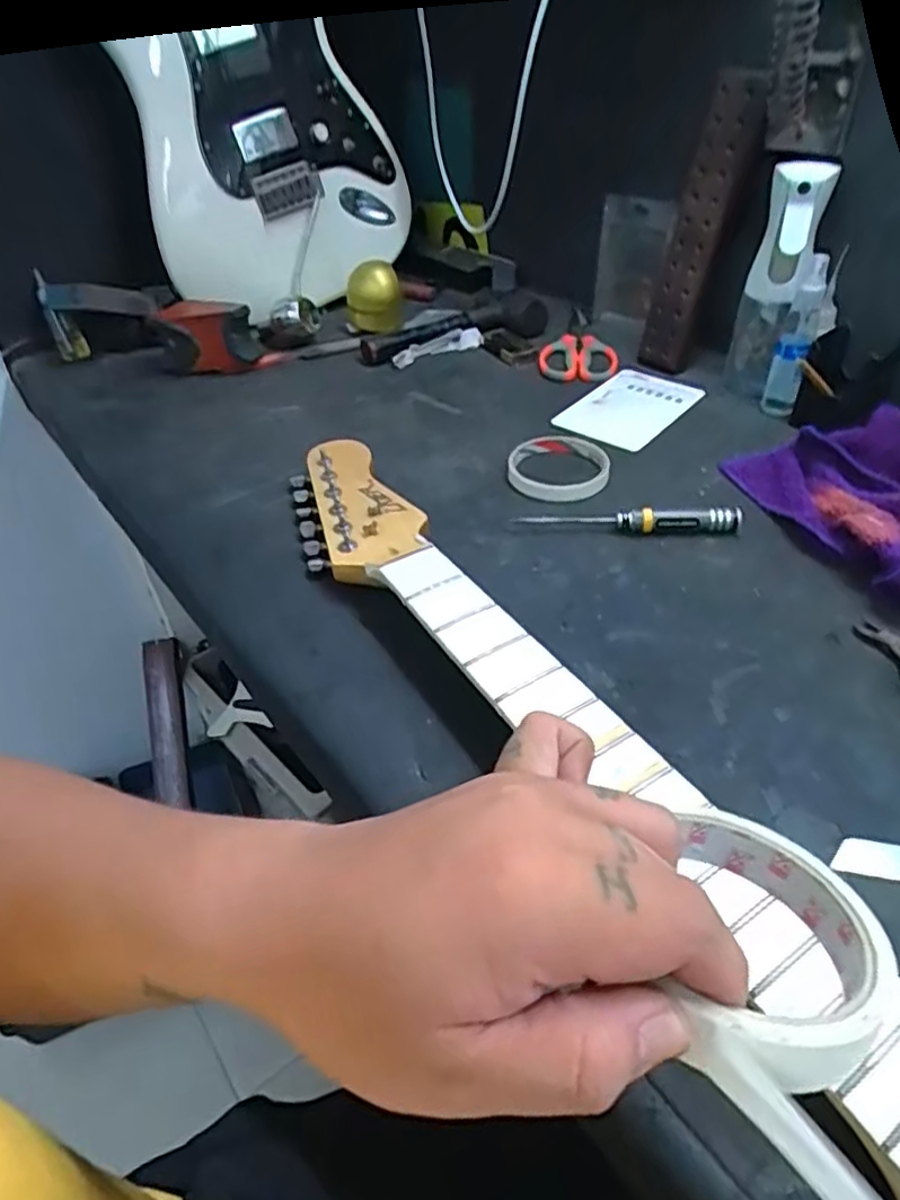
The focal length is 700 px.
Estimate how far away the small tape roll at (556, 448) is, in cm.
59.0
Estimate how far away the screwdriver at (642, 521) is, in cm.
53.2
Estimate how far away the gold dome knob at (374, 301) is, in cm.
82.7
